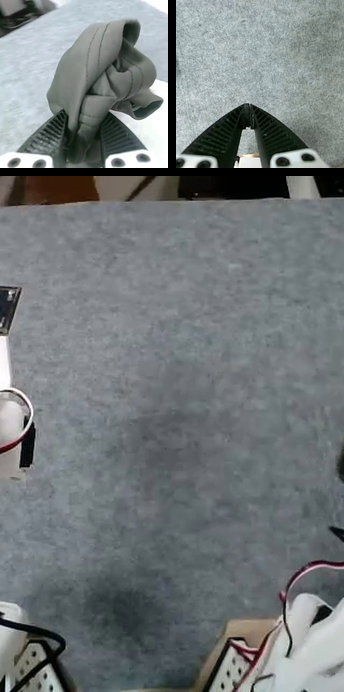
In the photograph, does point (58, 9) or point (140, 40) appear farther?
point (58, 9)

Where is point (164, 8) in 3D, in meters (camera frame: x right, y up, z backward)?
(0.203, 0.192, -0.393)

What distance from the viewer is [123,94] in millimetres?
108

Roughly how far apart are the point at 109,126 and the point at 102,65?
0.129 ft

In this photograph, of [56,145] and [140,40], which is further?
[140,40]

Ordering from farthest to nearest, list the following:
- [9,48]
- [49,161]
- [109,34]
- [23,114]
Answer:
[9,48] > [23,114] > [109,34] > [49,161]

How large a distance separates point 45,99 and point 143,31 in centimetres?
27.6

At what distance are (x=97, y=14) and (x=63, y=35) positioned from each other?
0.112m

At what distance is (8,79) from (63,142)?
1.061 feet

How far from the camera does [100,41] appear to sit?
97mm

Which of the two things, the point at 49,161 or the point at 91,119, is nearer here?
the point at 49,161

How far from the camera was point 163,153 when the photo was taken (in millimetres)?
234

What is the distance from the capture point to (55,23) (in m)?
0.431

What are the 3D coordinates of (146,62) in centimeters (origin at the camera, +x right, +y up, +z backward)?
(4.6, 1.6, -11.4)

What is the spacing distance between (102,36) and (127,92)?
4.2cm

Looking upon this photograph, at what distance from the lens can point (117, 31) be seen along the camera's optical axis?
0.100 m

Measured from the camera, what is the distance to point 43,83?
1.150 feet

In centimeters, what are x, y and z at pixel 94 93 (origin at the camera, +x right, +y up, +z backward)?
(0.7, -0.6, -10.4)

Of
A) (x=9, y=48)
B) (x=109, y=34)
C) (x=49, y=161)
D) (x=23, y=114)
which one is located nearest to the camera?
(x=49, y=161)

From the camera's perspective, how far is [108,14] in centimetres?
41.9

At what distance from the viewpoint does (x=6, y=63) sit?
398mm

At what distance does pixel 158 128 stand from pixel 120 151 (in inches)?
7.83

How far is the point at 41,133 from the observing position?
0.096m
